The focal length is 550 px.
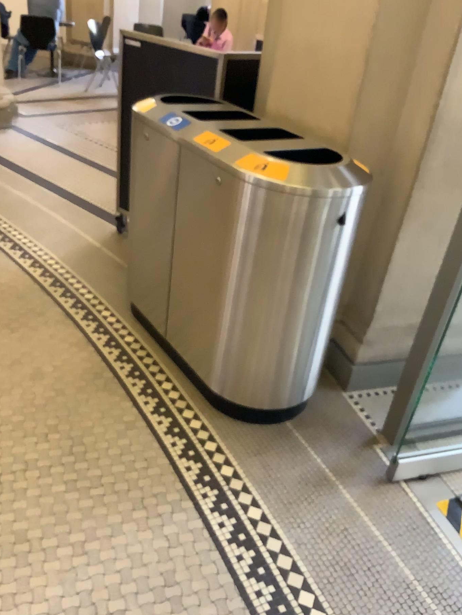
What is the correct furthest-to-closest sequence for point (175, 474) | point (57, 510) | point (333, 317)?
1. point (333, 317)
2. point (175, 474)
3. point (57, 510)

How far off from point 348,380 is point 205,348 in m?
0.70

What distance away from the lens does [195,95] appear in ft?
8.99

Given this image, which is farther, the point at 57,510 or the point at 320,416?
the point at 320,416

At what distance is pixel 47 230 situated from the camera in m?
3.44

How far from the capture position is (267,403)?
2.12 metres

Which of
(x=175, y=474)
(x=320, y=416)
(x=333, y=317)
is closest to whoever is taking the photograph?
(x=175, y=474)

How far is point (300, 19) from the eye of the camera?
2.20 metres

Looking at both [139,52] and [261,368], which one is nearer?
[261,368]

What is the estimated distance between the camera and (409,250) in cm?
224

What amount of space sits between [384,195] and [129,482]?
146 centimetres

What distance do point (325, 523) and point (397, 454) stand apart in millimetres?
462

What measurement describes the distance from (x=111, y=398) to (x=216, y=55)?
5.53 feet

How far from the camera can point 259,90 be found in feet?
8.13

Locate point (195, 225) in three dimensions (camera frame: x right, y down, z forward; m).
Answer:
(-0.13, -0.30, 2.03)

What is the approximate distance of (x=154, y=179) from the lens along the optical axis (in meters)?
2.20

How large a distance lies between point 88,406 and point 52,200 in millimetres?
2183

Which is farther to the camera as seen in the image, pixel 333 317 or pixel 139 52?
pixel 139 52

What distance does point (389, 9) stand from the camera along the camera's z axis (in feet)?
6.21

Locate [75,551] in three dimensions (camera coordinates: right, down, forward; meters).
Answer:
(-0.46, 0.72, 1.62)

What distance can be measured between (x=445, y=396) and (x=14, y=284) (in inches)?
86.0

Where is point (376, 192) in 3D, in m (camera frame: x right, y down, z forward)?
(0.59, -0.47, 2.23)

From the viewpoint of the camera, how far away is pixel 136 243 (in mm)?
2401
